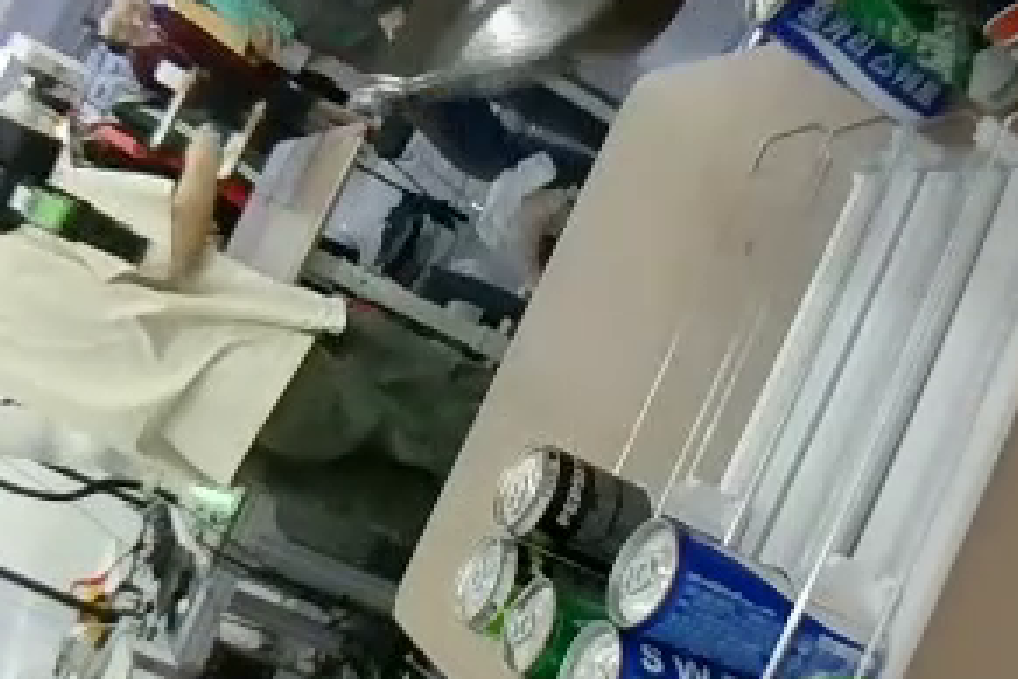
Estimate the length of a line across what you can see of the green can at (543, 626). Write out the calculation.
Actual span ≈ 5.3 cm
Opposite edges: (514, 666), (577, 582)
Span in the image = √((577 - 514)² + (666 - 582)²) = 105 px
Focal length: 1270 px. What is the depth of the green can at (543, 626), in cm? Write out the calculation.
Depth = focal length × actual span / span in the image = 1270 × 5.3 / 105 = 64.1 cm
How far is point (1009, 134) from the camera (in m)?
0.649
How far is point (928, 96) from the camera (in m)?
0.743
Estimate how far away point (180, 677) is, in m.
2.923
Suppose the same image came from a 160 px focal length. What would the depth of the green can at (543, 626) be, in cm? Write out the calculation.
Depth = focal length × actual span / span in the image = 160 × 5.3 / 105 = 8.1 cm
